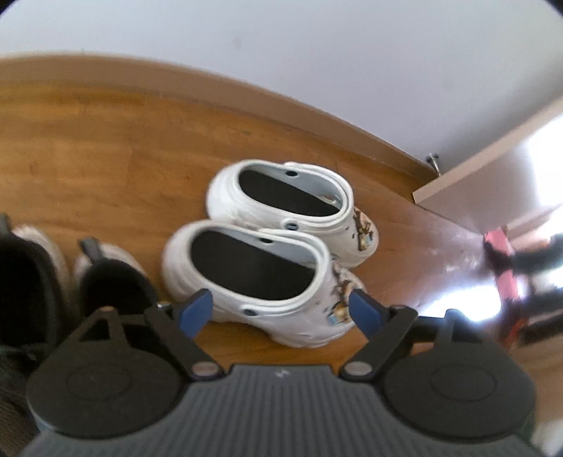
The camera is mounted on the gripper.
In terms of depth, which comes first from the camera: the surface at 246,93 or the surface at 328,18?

surface at 328,18

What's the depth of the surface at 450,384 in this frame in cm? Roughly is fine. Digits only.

4

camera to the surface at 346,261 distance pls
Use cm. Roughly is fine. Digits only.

32

